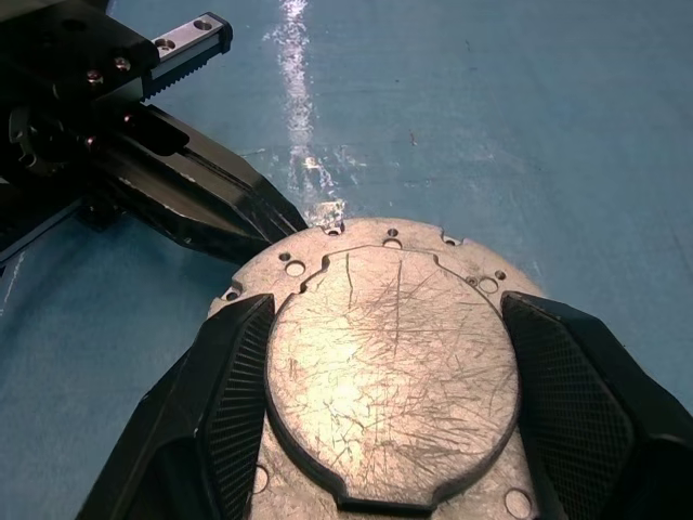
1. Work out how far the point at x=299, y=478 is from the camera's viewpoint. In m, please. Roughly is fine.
Somewhere near 0.08 m.
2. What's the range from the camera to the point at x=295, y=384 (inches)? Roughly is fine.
Its depth is about 3 in.
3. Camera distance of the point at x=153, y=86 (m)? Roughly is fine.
Somewhere near 0.14 m.
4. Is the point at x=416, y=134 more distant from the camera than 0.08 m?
yes
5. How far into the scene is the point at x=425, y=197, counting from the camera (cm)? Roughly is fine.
Approximately 18 cm.
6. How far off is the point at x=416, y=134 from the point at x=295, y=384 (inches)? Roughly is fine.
Approximately 6 in.
